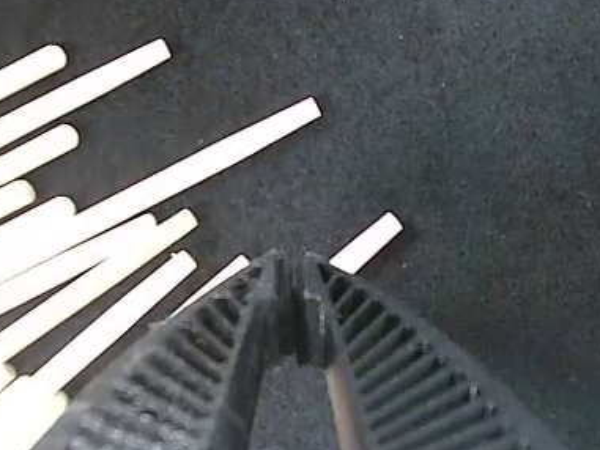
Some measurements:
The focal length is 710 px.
What's the distance to the spot at (318,398) from the camera position? No need to be exact.
151 millimetres.
What distance is the spot at (237,370) from the camera at? No need to be exact.
102 millimetres.
The spot at (262,416) — depth? No need to be exact.
153 millimetres.
does the spot at (503,446) sit closer to the lens than the spot at (408,298) does
Return a boolean.
True
What's the 3D distance the spot at (318,398) to the spot at (237,370)? No need to be exact.
53 millimetres.
Along the viewing direction, how far away is the spot at (287,390)? No need to be exact.
153 millimetres.
